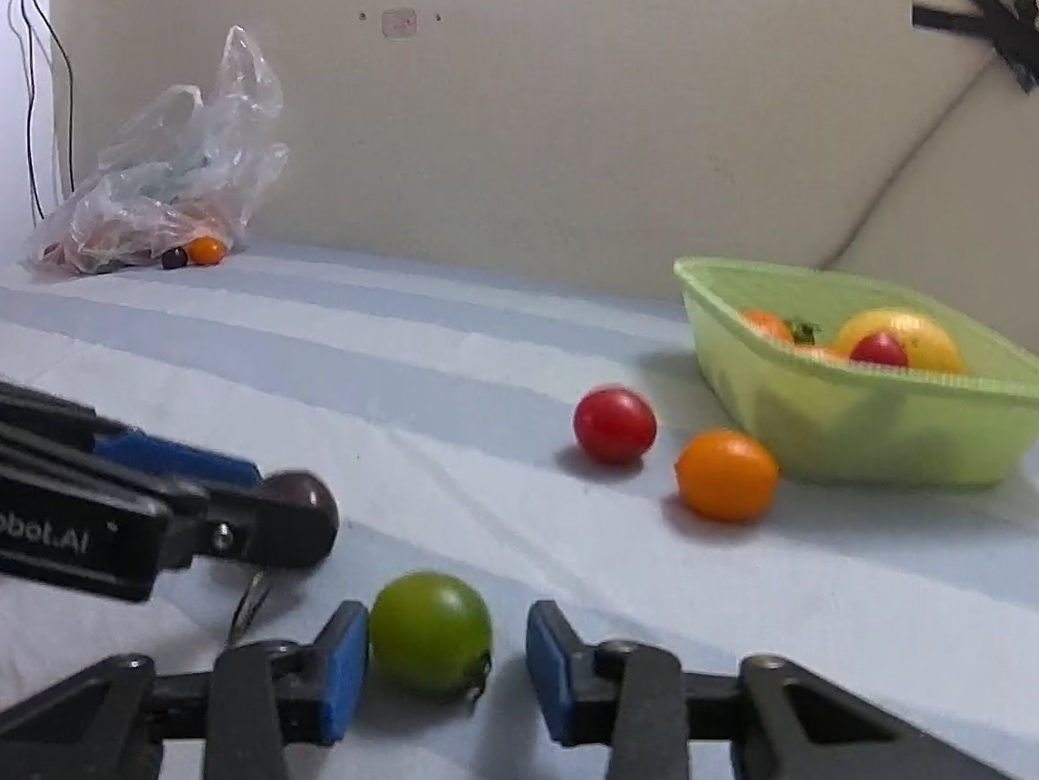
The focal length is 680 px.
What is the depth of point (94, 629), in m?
0.169
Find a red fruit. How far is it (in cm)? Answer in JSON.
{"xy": [880, 347], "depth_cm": 20.2}
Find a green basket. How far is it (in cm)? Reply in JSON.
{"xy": [830, 421], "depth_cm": 20.9}
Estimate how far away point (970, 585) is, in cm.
17.2
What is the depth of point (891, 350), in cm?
20.1
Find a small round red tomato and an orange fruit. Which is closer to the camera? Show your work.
Small round red tomato: at (614, 425), depth ≈ 23.3 cm
Orange fruit: at (724, 470), depth ≈ 20.1 cm
Comparison: 20.1 < 23.3
Closer to the camera: orange fruit
